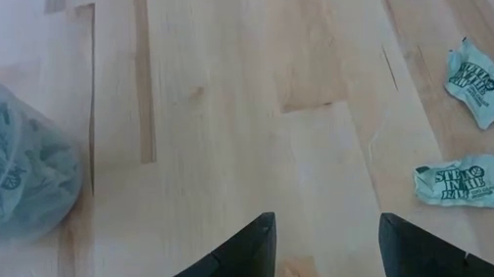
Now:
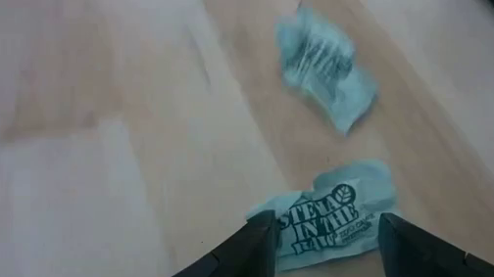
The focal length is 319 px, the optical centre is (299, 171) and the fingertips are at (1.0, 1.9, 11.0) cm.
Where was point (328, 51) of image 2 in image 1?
[480, 76]
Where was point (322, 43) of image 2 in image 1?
[477, 70]
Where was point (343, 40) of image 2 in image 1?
[492, 67]
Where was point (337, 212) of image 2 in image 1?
[471, 180]
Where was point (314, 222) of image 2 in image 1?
[458, 181]
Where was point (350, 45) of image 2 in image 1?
out of view
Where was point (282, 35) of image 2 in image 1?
[451, 62]
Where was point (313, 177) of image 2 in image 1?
[460, 155]
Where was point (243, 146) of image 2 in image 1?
[417, 130]
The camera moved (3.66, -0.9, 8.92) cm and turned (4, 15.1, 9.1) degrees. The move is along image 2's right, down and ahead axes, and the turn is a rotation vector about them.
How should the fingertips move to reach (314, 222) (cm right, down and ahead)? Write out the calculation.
Same point in image 1: (458, 181)
Lens distortion: small
With the camera's turn undone = (458, 181) rotated by (-4, -15.1, -9.1) degrees = (365, 185)
Parallax in x = 365 - 314 = 51 px
Pixels from centre = 365 - 299 = 66 px
Depth = (focal length * move right - pixels from centre * move ahead) / parallax = (319 * 3.66 - 66 * 8.92) / 51 = (1167.54 - 588.72) / 51 = 578.82 / 51 = 11.3 cm
Right of the camera = (x - centre x) * depth / focal length = (314 - 299) * 11.3 / 319 = 0.5 cm
Down from the camera = (y - centre y) * depth / focal length = (222 - 171) * 11.3 / 319 = 1.8 cm
Offset = (right, down, depth) - fingertips = (0.5, 1.8, 11.3) - (1.0, 1.9, 11.0) = (-0.5, -0.1, 0.3) cm
Is that point where the fingertips would close? yes
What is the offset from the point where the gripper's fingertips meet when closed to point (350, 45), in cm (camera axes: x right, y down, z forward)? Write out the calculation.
Same point in image 1: out of view, so can't triangulate
Depth by eye ~ 13.8 cm
Right of the camera = (x - centre x) * depth / focal length = (350 - 299) * 13.8 / 319 = 2.2 cm
Down from the camera = (y - centre y) * depth / focal length = (45 - 171) * 13.8 / 319 = -5.5 cm
Offset = (right, down, depth) - fingertips = (2.2, -5.5, 13.8) - (1.0, 1.9, 11.0) = (1.2, -7.4, 2.8) cm
Is that point where the fingertips would close? no
